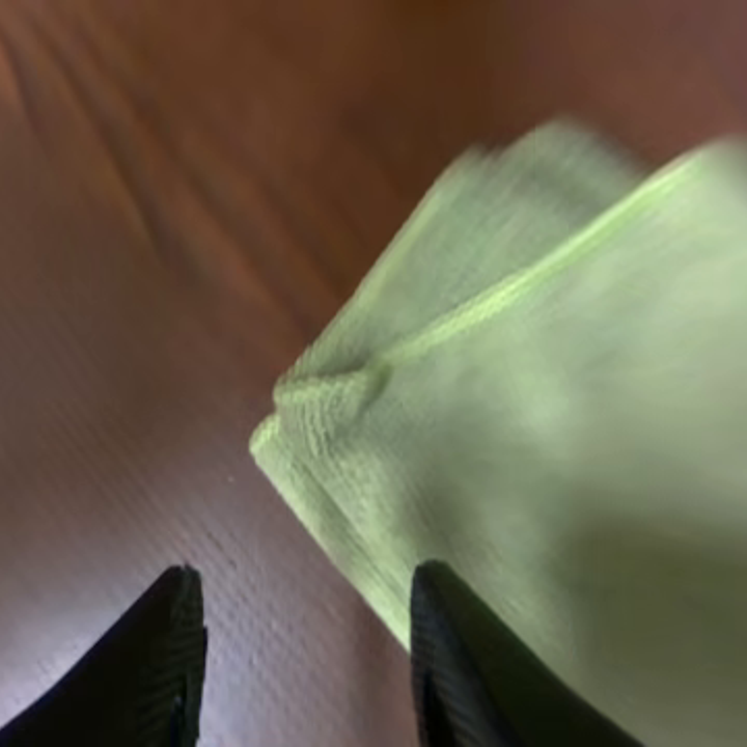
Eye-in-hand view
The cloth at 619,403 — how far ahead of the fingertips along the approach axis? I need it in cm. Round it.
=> 8 cm
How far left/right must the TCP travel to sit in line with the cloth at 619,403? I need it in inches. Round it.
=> 3 in right
